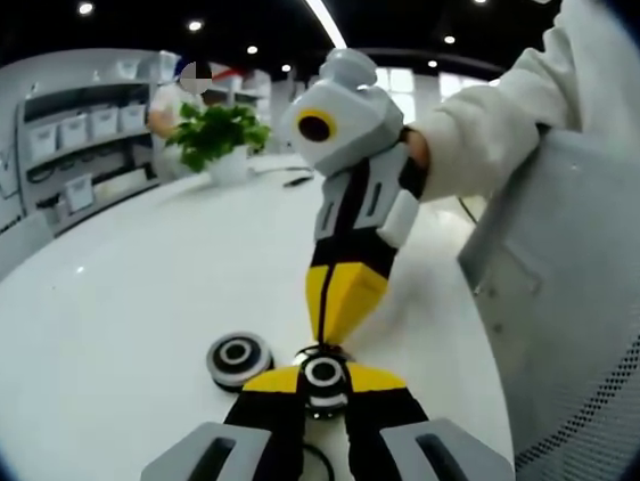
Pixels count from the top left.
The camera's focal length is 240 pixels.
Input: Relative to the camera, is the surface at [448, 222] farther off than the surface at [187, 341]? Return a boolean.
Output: True
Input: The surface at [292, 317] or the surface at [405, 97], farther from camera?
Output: The surface at [405, 97]
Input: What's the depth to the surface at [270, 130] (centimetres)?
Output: 71.9 cm
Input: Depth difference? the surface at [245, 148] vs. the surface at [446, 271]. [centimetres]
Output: 52.4 cm
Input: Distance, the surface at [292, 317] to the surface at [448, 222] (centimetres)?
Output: 30.4 cm
